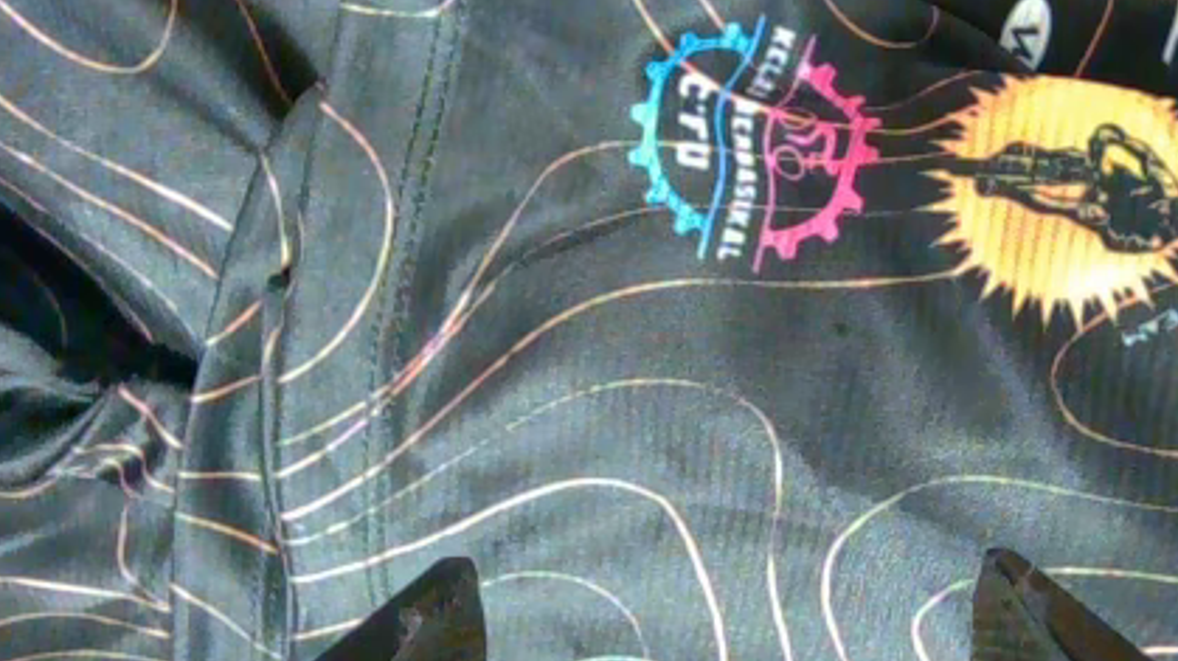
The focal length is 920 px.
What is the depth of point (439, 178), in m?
0.148
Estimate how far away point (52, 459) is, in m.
0.185
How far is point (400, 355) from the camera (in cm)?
15.1
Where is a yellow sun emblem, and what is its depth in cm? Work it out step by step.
Position in the image: (1072, 167)
Endpoints: (1045, 322), (1099, 86)
Size in the image = √((1099 − 1045)² + (322 − 86)²) = 242 px
Actual size ≈ 3.3 cm
Distance from the camera = focal length × actual size / size in the image = 920 × 3.3 / 242 = 12.5 cm
